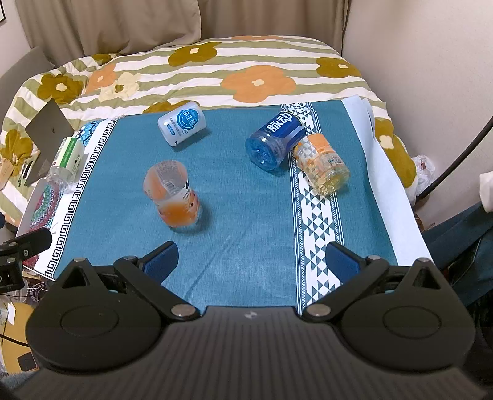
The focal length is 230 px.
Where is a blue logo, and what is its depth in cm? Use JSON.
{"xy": [187, 118], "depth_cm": 37.9}
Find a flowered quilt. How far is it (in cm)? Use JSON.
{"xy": [240, 71], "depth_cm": 89.7}
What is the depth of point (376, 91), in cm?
96.5
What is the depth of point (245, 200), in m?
0.345
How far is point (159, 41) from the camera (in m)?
1.204
